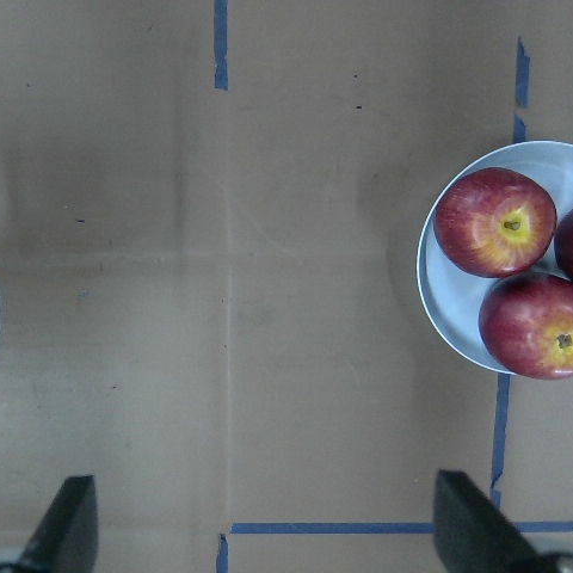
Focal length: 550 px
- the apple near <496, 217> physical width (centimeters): 7.8
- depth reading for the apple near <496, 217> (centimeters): 37.7
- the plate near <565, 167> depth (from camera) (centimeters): 43.3
